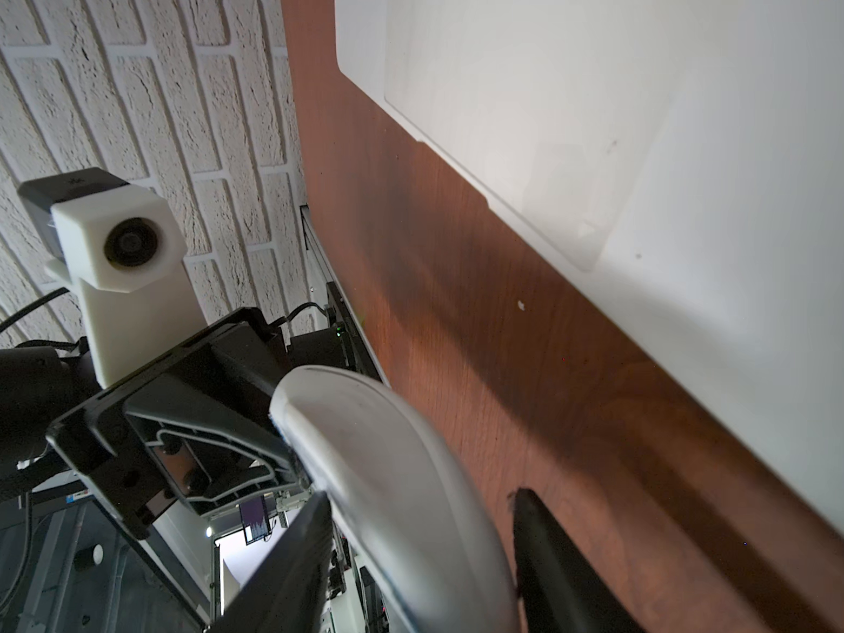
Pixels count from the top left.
1. Straight-line distance, gripper fingertips to the white mouse @ (390,480), in centimetres? Tell me briefly.
The white mouse @ (390,480) lies roughly 1.7 centimetres from the fingertips.
